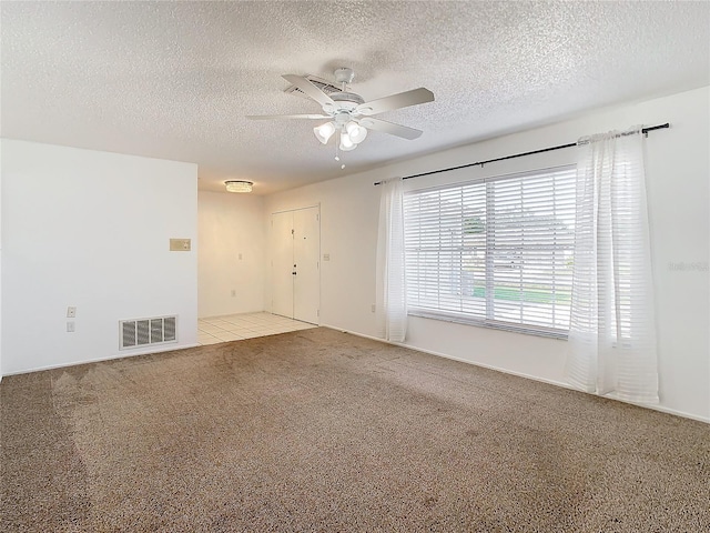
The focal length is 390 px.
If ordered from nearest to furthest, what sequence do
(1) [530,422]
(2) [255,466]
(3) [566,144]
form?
1. (2) [255,466]
2. (1) [530,422]
3. (3) [566,144]

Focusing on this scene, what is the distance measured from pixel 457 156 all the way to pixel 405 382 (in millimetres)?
2540

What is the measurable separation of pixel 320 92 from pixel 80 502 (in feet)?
7.95

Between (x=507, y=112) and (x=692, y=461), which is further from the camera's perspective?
(x=507, y=112)

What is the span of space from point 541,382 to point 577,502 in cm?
187

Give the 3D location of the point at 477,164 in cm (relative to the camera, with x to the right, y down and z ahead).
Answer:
(132, -109, 416)

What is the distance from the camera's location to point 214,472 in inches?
84.9

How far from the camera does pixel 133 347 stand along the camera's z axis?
4.65 metres

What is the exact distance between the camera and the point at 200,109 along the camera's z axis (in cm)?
311

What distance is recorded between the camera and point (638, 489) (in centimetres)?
202

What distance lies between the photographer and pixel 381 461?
228cm

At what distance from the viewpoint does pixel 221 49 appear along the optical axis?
7.20 ft

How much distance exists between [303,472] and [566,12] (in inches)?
108

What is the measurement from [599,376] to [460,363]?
1388mm

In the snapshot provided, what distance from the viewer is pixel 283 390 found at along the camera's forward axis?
11.3ft

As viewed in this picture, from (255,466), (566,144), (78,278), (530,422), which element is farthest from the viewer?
(78,278)

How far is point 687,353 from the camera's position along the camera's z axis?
2.89m

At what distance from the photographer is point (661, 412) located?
2949 millimetres

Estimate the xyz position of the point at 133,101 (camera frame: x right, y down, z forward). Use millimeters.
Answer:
(-1684, -1253, 2945)

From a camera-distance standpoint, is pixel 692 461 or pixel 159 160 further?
pixel 159 160

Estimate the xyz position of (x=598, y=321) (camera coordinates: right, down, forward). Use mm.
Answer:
(1994, 450, 3170)

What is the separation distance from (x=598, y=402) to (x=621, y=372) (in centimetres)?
30
